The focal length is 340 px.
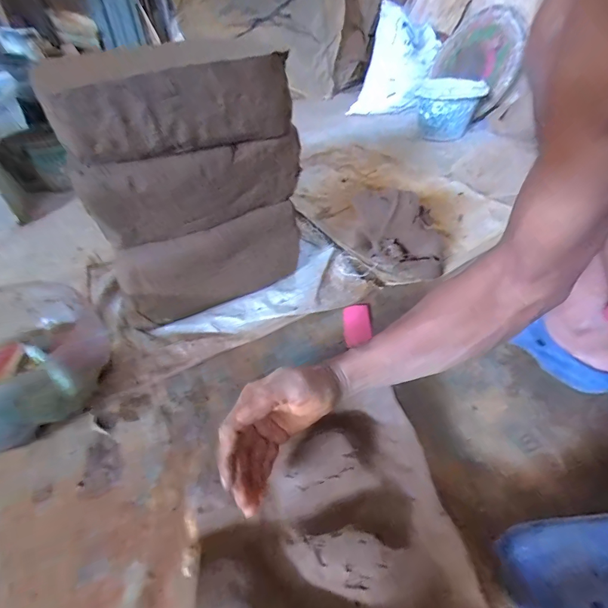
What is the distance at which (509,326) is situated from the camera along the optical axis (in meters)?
0.36

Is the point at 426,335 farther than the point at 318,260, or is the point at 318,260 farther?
the point at 318,260

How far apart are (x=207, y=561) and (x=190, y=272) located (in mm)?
409

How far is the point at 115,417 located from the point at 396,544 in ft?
1.36

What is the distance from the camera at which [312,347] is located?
58.6cm

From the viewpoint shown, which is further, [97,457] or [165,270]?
[165,270]

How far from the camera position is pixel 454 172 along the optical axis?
102.2cm

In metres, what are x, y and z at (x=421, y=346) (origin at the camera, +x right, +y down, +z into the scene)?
(0.124, 0.044, 0.363)

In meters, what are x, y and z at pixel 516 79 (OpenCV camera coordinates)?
(0.738, -0.781, 1.196)

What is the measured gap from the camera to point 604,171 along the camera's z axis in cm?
24.0

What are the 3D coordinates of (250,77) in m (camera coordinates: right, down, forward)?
(-0.065, -0.276, 0.419)

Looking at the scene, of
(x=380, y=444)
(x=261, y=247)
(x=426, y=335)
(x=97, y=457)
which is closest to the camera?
(x=426, y=335)

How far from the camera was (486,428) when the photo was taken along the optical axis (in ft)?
1.54

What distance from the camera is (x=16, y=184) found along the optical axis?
101.9 centimetres

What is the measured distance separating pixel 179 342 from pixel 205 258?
151mm

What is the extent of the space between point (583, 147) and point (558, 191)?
0.109 feet

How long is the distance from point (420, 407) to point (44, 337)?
2.126ft

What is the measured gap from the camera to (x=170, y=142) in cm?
43.5

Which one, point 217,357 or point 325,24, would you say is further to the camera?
point 325,24

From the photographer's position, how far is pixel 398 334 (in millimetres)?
366

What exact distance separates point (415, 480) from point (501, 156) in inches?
38.99

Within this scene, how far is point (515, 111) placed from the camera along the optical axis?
1.26 metres

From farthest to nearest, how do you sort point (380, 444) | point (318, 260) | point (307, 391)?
1. point (318, 260)
2. point (380, 444)
3. point (307, 391)
